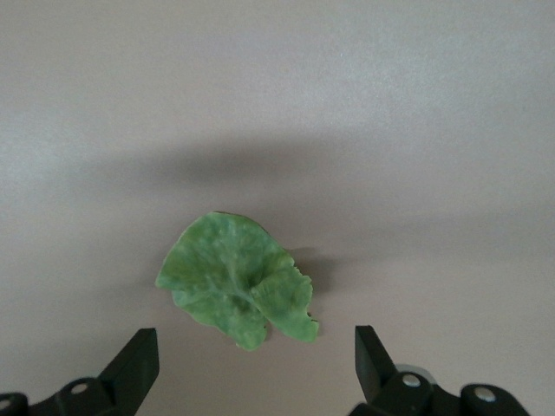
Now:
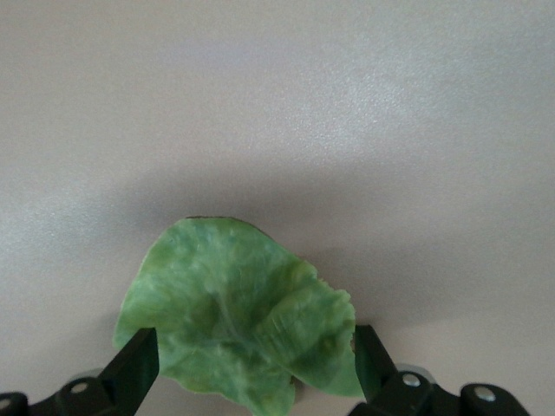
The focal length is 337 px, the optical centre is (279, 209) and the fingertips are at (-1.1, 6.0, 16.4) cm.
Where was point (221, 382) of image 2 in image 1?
[219, 320]
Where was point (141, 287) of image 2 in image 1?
[178, 251]
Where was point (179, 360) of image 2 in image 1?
[195, 301]
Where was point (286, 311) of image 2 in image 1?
[271, 283]
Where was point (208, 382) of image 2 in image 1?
[210, 318]
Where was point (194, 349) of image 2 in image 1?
[208, 296]
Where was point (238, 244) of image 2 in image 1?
[247, 235]
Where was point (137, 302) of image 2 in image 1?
[174, 260]
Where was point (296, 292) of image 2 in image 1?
[279, 272]
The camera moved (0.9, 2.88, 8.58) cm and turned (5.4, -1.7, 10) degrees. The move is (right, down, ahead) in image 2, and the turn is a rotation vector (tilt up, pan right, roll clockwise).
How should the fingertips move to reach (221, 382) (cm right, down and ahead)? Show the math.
In image 1: (219, 320)
Lens distortion: small
Corrected for the turn = (219, 320) rotated by (-5.4, 1.7, -10) degrees = (251, 364)
Parallax in x = 251 - 221 = 30 px
Pixels from centre = 251 - 279 = -28 px
Depth = (focal length * move right - pixels from centre * move ahead) / parallax = (337 * 0.9 - (-28) * 8.58) / 30 = (303.3 - (-240.24)) / 30 = 543.54 / 30 = 18.1 cm
Right of the camera = (x - centre x) * depth / focal length = (221 - 279) * 18.1 / 337 = -3.1 cm
Down from the camera = (y - centre y) * depth / focal length = (382 - 209) * 18.1 / 337 = 9.3 cm
Offset = (right, down, depth) - fingertips = (-3.1, 9.3, 18.1) - (-1.1, 6.0, 16.4) = (-2.0, 3.3, 1.7) cm
Would the fingertips close on that exact spot? no
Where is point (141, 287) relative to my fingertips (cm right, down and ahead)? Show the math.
In image 1: (178, 251)
Lens distortion: small
Corrected for the turn = (178, 251) rotated by (-5.4, 1.7, -10) degrees = (199, 299)
Parallax in x = 199 - 141 = 58 px
Pixels from centre = 199 - 279 = -80 px
Depth = (focal length * move right - pixels from centre * move ahead) / parallax = (337 * 0.9 - (-80) * 8.58) / 58 = (303.3 - (-686.4)) / 58 = 989.7 / 58 = 17.1 cm
Right of the camera = (x - centre x) * depth / focal length = (141 - 279) * 17.1 / 337 = -7.0 cm
Down from the camera = (y - centre y) * depth / focal length = (287 - 209) * 17.1 / 337 = 4.0 cm
Offset = (right, down, depth) - fingertips = (-7.0, 4.0, 17.1) - (-1.1, 6.0, 16.4) = (-5.9, -2.0, 0.7) cm
Would the fingertips close on that exact spot? no
